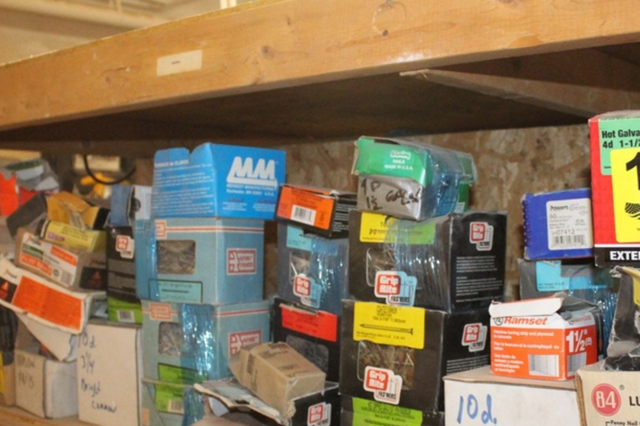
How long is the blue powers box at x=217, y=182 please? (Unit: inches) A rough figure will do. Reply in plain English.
The true length of the blue powers box at x=217, y=182, not its pixel size, is 6 in.

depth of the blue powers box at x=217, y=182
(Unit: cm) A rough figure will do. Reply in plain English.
The distance from the camera to the blue powers box at x=217, y=182 is 118 cm.

